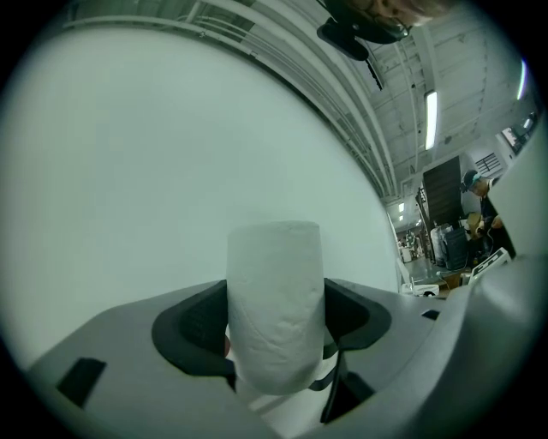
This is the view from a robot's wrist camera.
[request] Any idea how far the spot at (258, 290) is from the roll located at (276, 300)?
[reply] 0.012 m.
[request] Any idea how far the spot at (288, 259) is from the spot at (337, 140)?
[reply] 1.841 m.
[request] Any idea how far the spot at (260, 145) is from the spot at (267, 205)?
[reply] 0.166 m.
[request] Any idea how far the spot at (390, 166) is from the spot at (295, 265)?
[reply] 3.243 m.
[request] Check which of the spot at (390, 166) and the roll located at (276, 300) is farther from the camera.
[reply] The spot at (390, 166).
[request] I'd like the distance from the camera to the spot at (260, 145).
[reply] 0.297 m.
